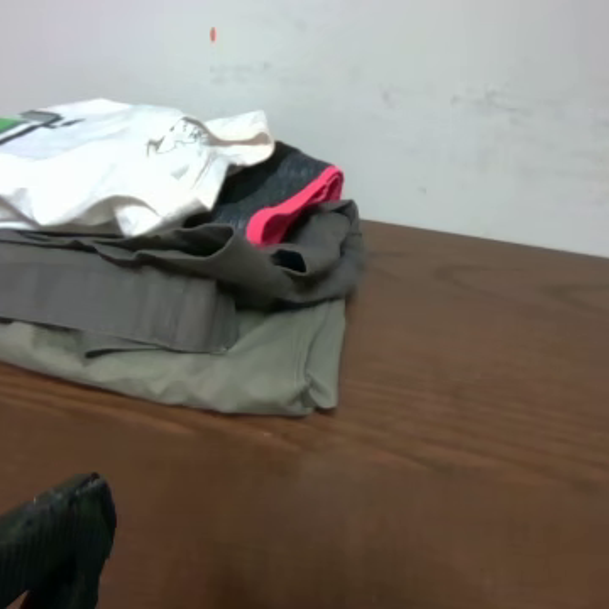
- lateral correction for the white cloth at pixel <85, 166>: left
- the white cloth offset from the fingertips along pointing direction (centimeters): 27.3
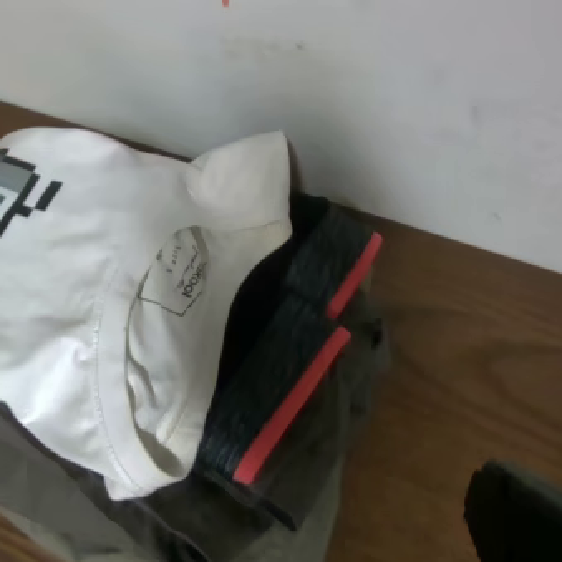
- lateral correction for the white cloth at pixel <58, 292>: left
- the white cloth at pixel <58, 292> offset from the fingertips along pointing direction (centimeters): 21.7
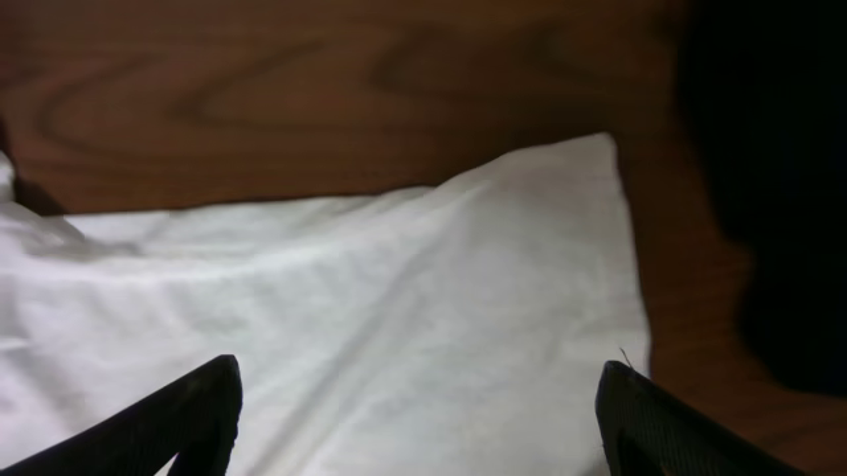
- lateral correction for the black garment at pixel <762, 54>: right
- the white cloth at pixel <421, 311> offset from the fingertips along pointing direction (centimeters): 13.2
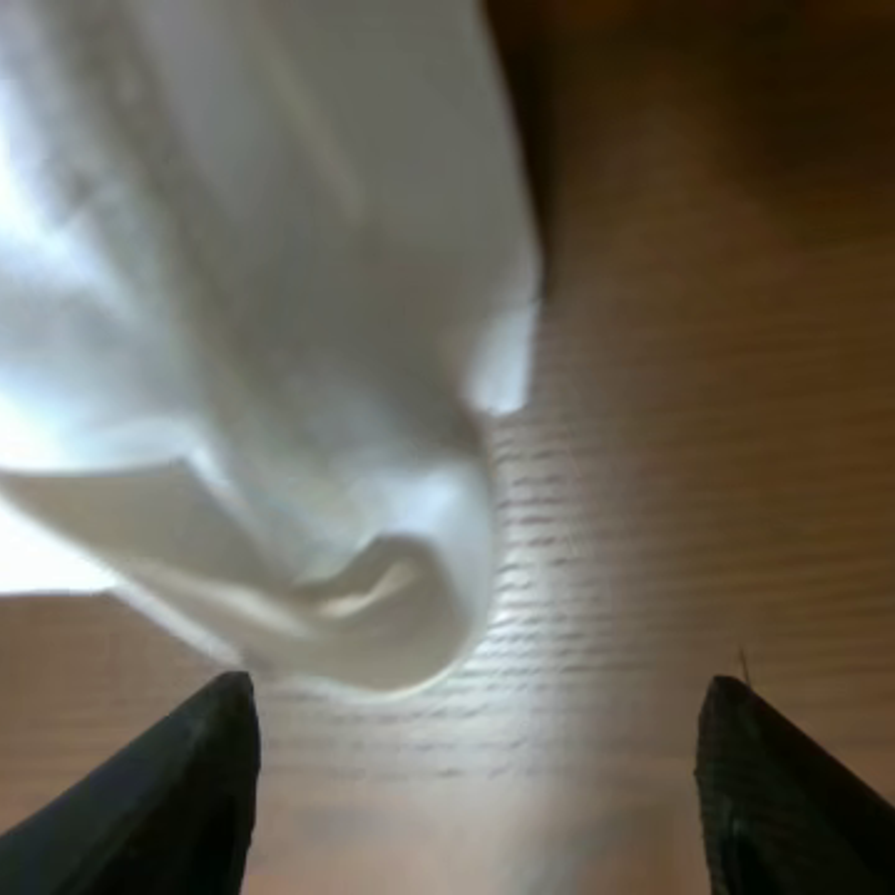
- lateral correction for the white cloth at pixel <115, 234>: left
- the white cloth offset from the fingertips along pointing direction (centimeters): 8.7
